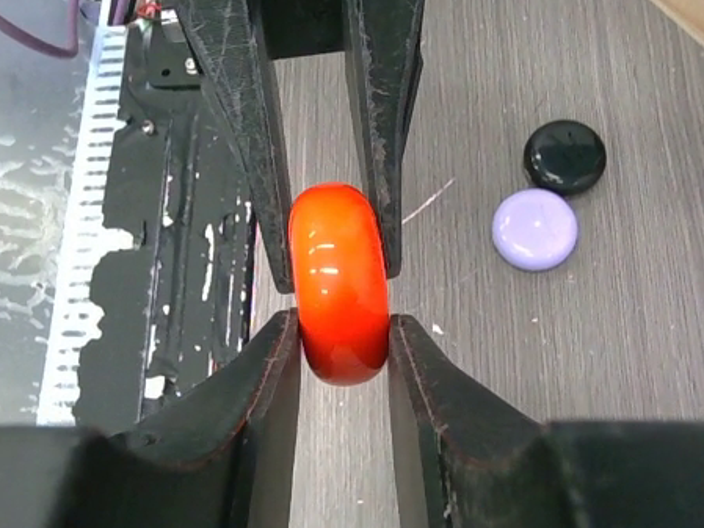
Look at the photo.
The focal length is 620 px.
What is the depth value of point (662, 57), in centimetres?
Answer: 39.8 cm
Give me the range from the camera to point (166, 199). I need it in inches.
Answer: 16.1 in
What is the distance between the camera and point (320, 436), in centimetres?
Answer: 36.1 cm
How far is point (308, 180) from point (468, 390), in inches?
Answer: 12.6 in
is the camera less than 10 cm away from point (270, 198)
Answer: No
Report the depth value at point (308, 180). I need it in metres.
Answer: 0.403 m
